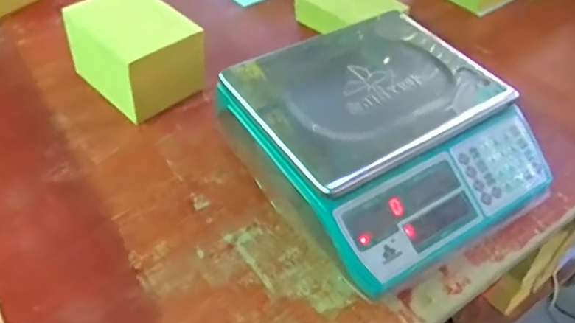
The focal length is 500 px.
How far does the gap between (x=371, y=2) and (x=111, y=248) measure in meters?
0.563

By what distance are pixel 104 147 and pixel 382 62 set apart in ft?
1.225

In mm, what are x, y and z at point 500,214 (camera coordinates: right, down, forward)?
(242, 60, 567)

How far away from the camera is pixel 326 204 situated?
503mm

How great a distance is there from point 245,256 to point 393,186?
0.179 metres

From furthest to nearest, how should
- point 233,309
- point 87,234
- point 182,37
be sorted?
point 182,37
point 87,234
point 233,309

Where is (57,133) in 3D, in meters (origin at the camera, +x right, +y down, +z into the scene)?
(-0.305, -0.037, 0.670)

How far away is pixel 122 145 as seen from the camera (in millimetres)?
659

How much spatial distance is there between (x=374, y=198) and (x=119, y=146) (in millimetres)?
344

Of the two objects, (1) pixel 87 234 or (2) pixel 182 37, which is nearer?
(1) pixel 87 234

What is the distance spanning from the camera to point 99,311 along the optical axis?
0.511m

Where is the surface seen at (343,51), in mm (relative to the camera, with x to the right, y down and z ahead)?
(71, -139, 635)

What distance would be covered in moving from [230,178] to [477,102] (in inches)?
12.32

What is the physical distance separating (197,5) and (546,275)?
987 millimetres

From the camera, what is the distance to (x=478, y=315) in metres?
1.070

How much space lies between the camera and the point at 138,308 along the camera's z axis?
1.689ft

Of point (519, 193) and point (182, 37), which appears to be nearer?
point (519, 193)

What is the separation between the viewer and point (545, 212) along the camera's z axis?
613mm

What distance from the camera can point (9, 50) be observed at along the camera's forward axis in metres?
0.793

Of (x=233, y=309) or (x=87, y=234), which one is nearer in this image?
(x=233, y=309)

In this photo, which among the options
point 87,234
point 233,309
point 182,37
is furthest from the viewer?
point 182,37

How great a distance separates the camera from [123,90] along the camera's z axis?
0.665m

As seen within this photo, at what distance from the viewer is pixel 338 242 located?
50.7cm
